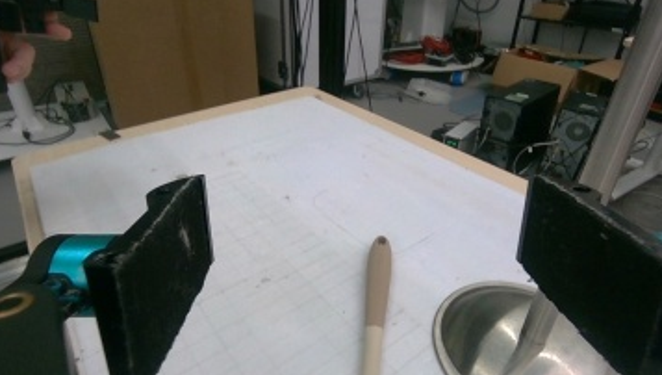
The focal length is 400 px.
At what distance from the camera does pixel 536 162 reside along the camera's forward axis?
179.9cm

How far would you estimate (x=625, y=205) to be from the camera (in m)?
1.645

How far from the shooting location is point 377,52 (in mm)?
2648

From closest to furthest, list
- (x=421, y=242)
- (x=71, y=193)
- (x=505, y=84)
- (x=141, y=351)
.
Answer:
1. (x=141, y=351)
2. (x=421, y=242)
3. (x=71, y=193)
4. (x=505, y=84)

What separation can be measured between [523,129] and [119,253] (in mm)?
1891

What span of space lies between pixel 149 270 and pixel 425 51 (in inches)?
126.03

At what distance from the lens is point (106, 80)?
71.90 inches

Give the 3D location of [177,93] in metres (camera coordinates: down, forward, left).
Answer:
(-0.467, 1.982, 0.767)

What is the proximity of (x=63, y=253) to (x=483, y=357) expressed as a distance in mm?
319

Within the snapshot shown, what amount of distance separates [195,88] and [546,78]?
1.988 meters

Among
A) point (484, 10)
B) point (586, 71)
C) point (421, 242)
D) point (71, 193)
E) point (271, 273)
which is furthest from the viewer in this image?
point (484, 10)

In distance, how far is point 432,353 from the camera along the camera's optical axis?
0.325 metres

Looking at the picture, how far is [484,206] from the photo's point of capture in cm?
49.9

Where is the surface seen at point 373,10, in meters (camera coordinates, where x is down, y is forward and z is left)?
(-1.094, 2.471, -0.263)

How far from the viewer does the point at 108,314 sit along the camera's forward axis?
0.063 metres

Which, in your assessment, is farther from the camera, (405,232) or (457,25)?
(457,25)

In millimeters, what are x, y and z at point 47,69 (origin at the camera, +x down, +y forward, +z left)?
(-646, 2149, 1554)

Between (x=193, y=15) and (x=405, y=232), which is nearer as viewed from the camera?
(x=405, y=232)

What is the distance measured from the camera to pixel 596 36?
2836mm

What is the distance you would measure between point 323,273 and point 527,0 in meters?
3.356

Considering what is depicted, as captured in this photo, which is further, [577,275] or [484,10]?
[484,10]

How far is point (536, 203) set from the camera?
88mm

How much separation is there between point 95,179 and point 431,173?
18.38 inches
